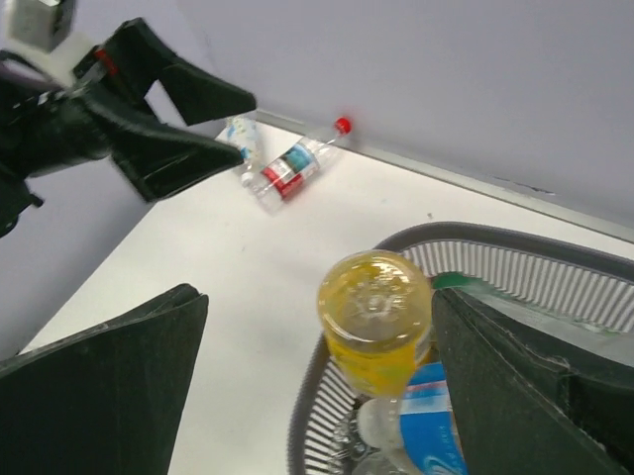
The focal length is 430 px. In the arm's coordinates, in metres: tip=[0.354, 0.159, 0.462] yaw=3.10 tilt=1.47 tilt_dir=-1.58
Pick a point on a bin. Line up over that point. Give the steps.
Bin: pixel (542, 243)
Where the gripper would land: (381, 386)
Offset right in the image ≈ 0.119 m
Offset up in the image ≈ 0.098 m
Image right, in the arm's axes = (cos(yaw), sin(yaw)) = (cos(3.10), sin(3.10)) = (-0.999, 0.042)
Image up, in the arm's axes = (-sin(yaw), cos(yaw)) = (-0.042, -0.999)
Move = offset right × image right + offset up × image up = 0.119 × (-0.999, 0.042) + 0.098 × (-0.042, -0.999) = (-0.123, -0.093) m
New position = tip + move = (0.354, 0.159) + (-0.123, -0.093) = (0.231, 0.066) m
Length of the move = √((-0.123)² + (-0.093)²) = 0.154 m
Already lined up (within 0.02 m)? 0.154 ≥ 0.02, so no
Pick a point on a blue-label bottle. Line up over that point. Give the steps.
Blue-label bottle: pixel (430, 419)
Where the gripper would land: (381, 386)
Offset right in the image ≈ 0.028 m
Offset up in the image ≈ -0.028 m
Image right, in the arm's axes = (cos(yaw), sin(yaw)) = (cos(3.10), sin(3.10)) = (-0.999, 0.042)
Image up, in the arm's axes = (-sin(yaw), cos(yaw)) = (-0.042, -0.999)
Move = offset right × image right + offset up × image up = 0.028 × (-0.999, 0.042) + (-0.028) × (-0.042, -0.999) = (-0.027, 0.029) m
New position = tip + move = (0.354, 0.159) + (-0.027, 0.029) = (0.327, 0.188) m
Length of the move = √((-0.027)² + 0.029²) = 0.040 m
Already lined up (within 0.02 m)? 0.040 ≥ 0.02, so no
